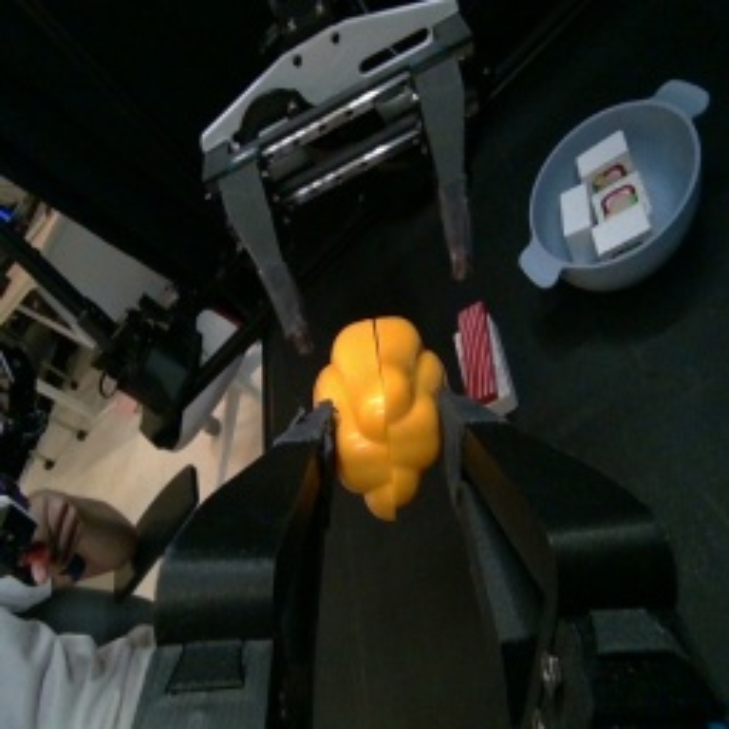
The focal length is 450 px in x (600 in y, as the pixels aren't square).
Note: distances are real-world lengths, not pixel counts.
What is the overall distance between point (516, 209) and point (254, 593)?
0.44 meters

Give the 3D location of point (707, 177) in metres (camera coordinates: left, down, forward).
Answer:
(-0.263, -0.107, 0.342)

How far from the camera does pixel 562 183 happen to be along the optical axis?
1.260 ft

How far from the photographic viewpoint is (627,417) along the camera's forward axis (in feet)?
1.02

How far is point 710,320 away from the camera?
0.30m

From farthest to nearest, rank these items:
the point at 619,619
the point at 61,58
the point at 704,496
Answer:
1. the point at 61,58
2. the point at 704,496
3. the point at 619,619

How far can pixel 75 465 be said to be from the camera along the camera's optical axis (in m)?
2.90

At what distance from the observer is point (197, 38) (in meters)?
0.51

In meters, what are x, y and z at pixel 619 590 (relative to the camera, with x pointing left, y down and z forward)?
(-0.040, 0.027, 0.071)

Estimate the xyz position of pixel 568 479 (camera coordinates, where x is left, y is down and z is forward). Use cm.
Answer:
(-3.9, 1.7, 8.7)

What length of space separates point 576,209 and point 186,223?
0.53m

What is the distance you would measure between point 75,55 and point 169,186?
15.2cm

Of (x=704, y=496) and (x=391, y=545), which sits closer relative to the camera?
(x=704, y=496)

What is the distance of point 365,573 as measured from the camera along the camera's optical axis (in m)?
0.40

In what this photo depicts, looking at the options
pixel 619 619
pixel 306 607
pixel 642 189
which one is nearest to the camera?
pixel 619 619

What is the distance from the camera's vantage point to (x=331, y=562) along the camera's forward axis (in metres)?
0.43

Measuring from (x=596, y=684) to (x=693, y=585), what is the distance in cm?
25.3

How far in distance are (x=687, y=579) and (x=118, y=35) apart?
0.64 meters

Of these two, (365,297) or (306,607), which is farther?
(365,297)

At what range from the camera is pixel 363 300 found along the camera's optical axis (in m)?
0.55

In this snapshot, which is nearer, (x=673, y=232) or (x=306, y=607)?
(x=306, y=607)

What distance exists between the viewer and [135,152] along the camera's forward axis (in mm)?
578

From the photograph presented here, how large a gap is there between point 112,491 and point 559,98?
101.94 inches
